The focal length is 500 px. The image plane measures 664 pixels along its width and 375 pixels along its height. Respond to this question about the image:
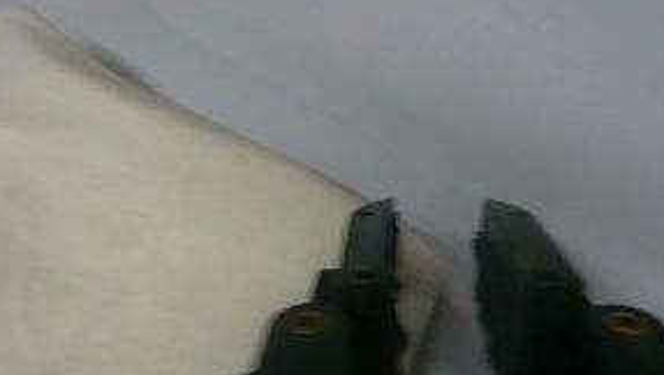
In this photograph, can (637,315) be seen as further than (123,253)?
No

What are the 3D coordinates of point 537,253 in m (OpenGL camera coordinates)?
(0.033, -0.011, -0.077)

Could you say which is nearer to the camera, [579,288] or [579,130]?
[579,288]

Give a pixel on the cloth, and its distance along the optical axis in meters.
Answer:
(96, 288), 0.107 meters

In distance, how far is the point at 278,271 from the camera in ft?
0.33

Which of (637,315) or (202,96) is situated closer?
(637,315)

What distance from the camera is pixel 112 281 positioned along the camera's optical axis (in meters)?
0.11

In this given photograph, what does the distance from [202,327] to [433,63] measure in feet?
0.32

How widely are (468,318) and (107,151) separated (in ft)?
0.35

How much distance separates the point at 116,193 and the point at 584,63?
13.5 centimetres

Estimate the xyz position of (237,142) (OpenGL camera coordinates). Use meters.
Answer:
(-0.025, 0.012, -0.142)

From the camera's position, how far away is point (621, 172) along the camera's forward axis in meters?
0.12

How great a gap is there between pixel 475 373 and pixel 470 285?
0.93 inches

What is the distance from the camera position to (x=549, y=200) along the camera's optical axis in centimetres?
12.3

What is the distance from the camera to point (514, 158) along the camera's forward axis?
130mm

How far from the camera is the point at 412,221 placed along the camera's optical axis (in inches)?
4.95

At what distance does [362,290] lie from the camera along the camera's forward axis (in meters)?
0.07

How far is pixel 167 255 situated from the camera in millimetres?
111
